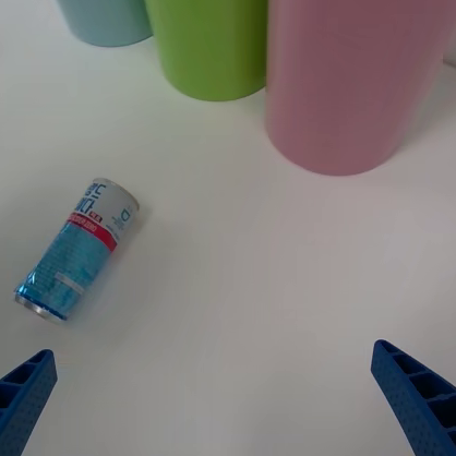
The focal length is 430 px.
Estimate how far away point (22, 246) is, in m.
0.43
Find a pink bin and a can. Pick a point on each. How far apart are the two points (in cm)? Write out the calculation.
Pink bin: at (362, 37), depth ≈ 29.3 cm
Can: at (78, 249), depth ≈ 37.0 cm
Gap in the image plane ≈ 26.4 cm
Depth gap = 37.0 - 29.3 = 7.7 cm
Distance = √(gap in the image plane² + depth gap²) = √(26.4² + 7.7²) = 27.5 cm
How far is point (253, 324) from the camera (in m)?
0.38
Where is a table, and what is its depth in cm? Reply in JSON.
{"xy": [261, 322], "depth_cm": 37.7}
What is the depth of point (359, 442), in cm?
33.0
